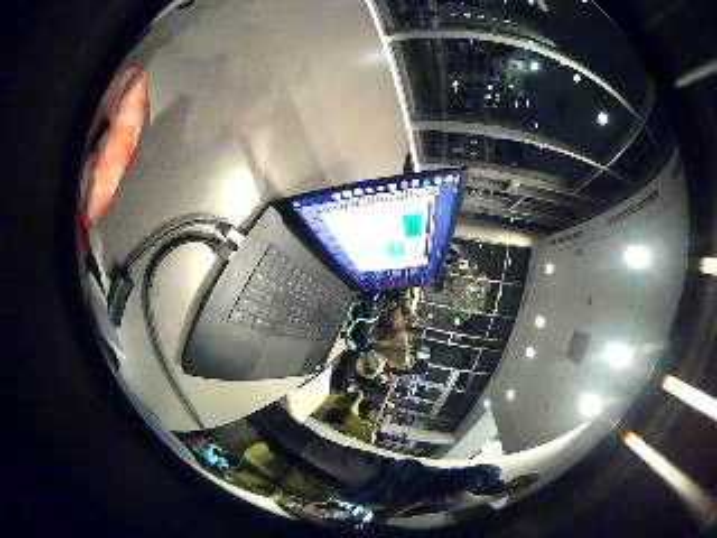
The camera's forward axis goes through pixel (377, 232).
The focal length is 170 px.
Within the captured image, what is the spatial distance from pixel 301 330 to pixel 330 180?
0.29 metres

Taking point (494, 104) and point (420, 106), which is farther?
point (494, 104)

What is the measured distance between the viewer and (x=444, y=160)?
288.6cm

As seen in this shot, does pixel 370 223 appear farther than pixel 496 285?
No

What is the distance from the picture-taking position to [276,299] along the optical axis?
0.673 ft

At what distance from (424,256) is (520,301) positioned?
5.46 metres

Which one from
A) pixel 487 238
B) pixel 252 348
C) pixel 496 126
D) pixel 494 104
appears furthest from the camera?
pixel 487 238

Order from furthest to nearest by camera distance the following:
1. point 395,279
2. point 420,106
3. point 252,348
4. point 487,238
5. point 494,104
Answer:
point 487,238 → point 494,104 → point 420,106 → point 395,279 → point 252,348

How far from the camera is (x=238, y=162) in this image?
14.5 cm

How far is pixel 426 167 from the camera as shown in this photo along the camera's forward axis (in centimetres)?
305.9

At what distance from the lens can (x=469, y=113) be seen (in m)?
3.04

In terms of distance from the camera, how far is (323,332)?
0.33m

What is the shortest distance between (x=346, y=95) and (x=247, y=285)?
37.1cm

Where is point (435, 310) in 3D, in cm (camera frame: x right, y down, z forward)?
(158.6, 249.0, 435.5)

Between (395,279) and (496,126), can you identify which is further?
(496,126)

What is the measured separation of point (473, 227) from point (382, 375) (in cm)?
384.9

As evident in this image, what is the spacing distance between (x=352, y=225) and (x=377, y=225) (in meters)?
0.03

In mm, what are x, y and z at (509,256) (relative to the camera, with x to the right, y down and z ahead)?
(3697, 944, 4006)

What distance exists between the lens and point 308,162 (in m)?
0.25

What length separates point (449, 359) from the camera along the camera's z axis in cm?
385.1

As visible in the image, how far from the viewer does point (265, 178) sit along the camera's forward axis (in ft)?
0.60

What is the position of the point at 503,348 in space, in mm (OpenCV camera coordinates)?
(3575, 3646, 3408)

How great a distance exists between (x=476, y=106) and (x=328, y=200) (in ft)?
14.04
